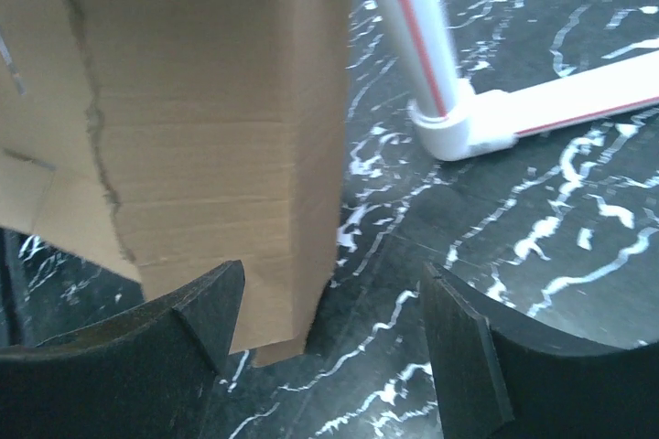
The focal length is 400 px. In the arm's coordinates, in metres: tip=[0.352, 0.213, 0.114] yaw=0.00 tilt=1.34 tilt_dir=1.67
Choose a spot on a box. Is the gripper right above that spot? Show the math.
Box: pixel (156, 105)
Going straight down, the gripper lands at: (396, 319)
Error right in the picture: about -0.028 m
Error up in the picture: about 0.035 m
Picture right, in the arm's axes = (cos(yaw), sin(yaw)) = (cos(0.00), sin(0.00)) = (1.000, 0.000)
Picture up, in the arm's axes = (-sin(yaw), cos(yaw)) = (0.000, 1.000)
Move = error right * picture right + error up * picture up = -0.028 * (1.000, 0.000) + 0.035 * (0.000, 1.000) = (-0.028, 0.035) m
New position = tip + move = (0.352, 0.213) + (-0.028, 0.035) = (0.324, 0.248) m
Length of the move = sqrt((-0.028)^2 + 0.035^2) = 0.045 m
Lined up (within 0.02 m)? 0.045 >= 0.02, so no
